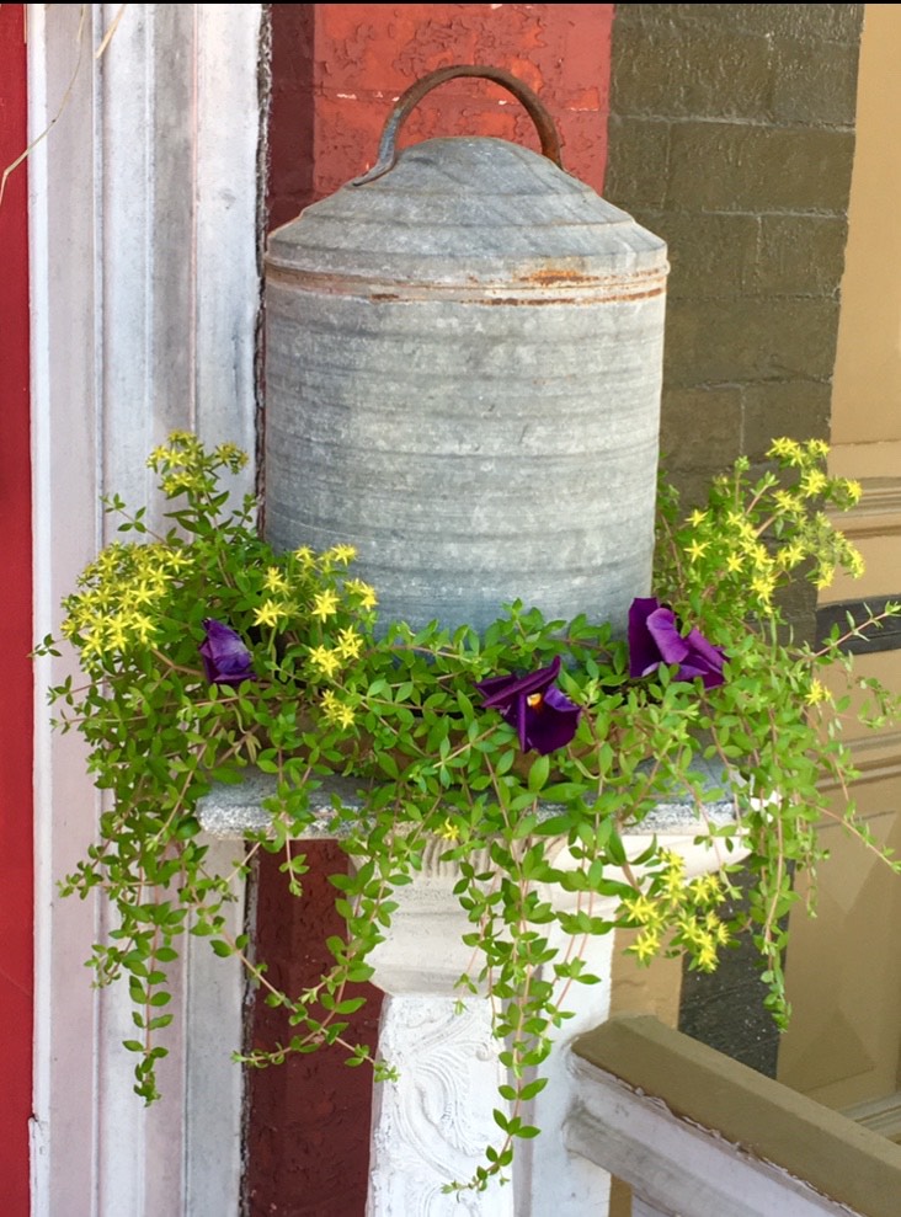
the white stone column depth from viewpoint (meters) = 1.8
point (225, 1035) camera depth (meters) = 2.1
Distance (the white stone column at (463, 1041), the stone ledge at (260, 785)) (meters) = 0.3
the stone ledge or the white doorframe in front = stone ledge
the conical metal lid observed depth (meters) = 1.6
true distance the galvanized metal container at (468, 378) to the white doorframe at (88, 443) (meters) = 0.5
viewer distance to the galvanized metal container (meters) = 1.6
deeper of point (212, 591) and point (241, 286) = point (241, 286)
